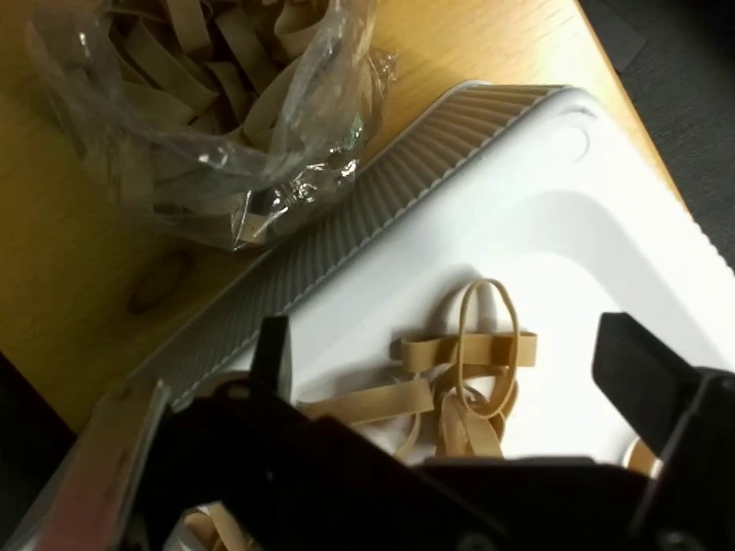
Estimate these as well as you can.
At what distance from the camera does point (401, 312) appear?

9.2 in.

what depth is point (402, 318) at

9.3 in.

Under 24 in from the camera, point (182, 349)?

Yes.

